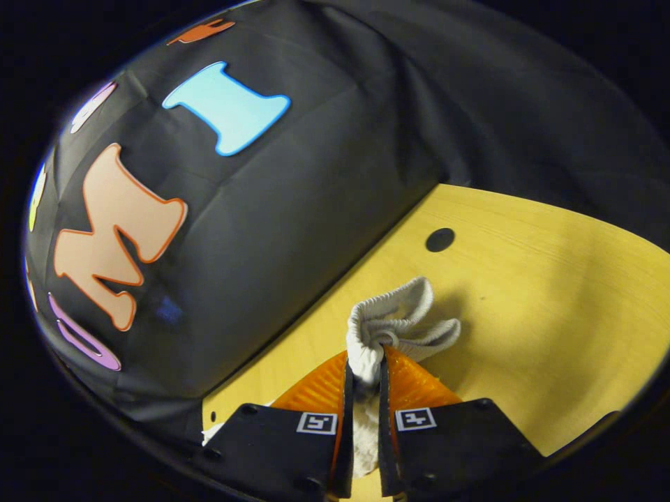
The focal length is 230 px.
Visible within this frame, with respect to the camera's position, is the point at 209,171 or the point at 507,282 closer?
the point at 507,282

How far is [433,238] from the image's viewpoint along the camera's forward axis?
0.371 meters

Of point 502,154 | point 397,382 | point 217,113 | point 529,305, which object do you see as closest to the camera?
point 397,382

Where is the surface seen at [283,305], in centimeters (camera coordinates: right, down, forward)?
(-11.0, 12.6, 44.5)

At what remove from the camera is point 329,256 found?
0.431m

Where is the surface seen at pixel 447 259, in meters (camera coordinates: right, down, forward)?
(0.173, 0.015, 0.316)

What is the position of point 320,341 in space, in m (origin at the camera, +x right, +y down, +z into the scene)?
(-0.030, 0.190, 0.385)

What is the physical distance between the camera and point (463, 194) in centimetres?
39.6

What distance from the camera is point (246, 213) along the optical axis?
1.159 feet

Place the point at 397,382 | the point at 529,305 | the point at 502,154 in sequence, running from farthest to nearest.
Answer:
the point at 502,154
the point at 529,305
the point at 397,382

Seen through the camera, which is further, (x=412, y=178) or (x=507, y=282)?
(x=412, y=178)

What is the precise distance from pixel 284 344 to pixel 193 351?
23.4cm

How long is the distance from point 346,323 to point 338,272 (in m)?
0.132

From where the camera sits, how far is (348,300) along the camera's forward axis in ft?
1.364

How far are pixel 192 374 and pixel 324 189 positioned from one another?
611mm

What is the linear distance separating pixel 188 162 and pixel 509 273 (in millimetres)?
530

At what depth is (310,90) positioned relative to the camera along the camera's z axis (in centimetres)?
30.5

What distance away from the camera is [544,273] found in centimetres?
17.5

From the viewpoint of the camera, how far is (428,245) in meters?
0.366

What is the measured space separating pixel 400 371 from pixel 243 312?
15.56 inches

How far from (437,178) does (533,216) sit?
25.8 cm

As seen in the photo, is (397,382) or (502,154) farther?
(502,154)

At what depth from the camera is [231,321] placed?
41.4 cm
